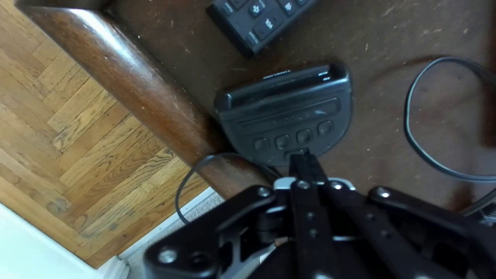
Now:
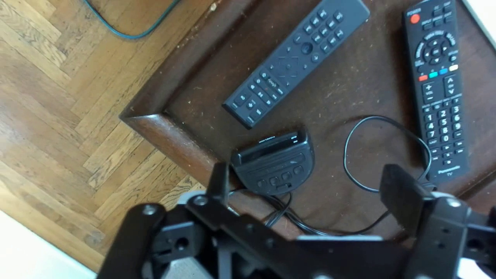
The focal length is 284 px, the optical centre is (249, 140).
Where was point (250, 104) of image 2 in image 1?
[256, 8]
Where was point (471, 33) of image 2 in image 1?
out of view
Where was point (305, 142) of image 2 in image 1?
[345, 79]
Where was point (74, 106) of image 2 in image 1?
[37, 50]
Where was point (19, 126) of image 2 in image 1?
out of view
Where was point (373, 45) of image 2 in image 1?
out of view
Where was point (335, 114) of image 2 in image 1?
[392, 48]
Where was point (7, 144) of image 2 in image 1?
out of view
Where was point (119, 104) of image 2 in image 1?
hidden
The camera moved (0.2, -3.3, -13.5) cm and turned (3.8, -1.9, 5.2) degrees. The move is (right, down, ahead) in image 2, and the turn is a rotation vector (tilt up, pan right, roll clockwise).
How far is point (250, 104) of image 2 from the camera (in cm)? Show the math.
Same point in image 1: (256, 8)
Lens distortion: small
With the camera's turn undone = (256, 8) rotated by (-3.8, 1.9, -5.2) degrees = (254, 30)
Parallax in y = 30 − 104 = -74 px
Pixels from centre = 30 − 140 = -110 px
Depth = (focal length × move down − pixels from centre × move ahead) ÷ parallax = (284 × (-3.3) − (-110) × (-13.5)) ÷ (-74) = (-937.2 − 1485) ÷ (-74) = -2422.2 ÷ (-74) = 32.7 cm
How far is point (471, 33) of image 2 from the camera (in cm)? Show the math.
Same point in image 1: out of view, so can't triangulate
Depth by eye ≈ 31.2 cm
